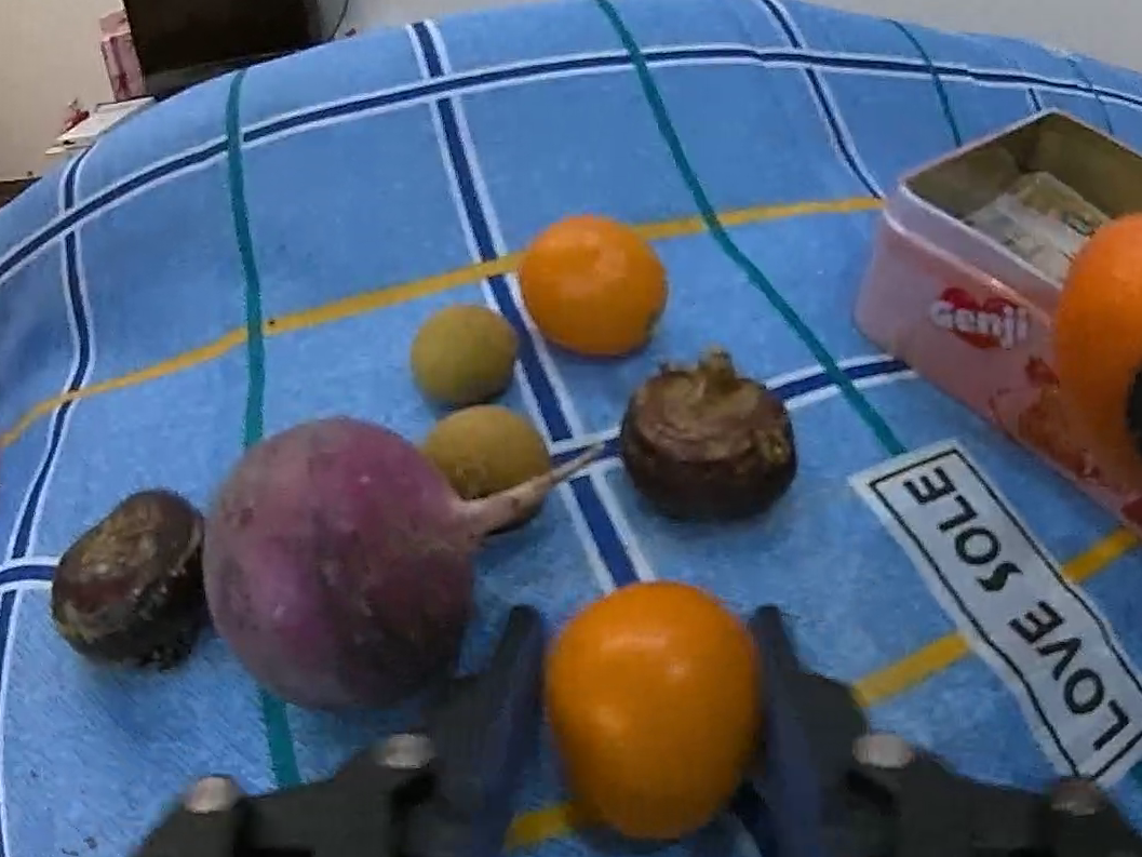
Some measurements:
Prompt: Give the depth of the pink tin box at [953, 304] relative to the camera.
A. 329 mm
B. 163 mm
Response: B

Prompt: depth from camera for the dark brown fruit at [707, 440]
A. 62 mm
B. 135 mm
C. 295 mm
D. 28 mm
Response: B

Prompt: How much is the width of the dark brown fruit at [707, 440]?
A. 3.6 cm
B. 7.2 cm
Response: A

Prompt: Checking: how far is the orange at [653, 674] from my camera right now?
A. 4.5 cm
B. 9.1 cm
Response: B

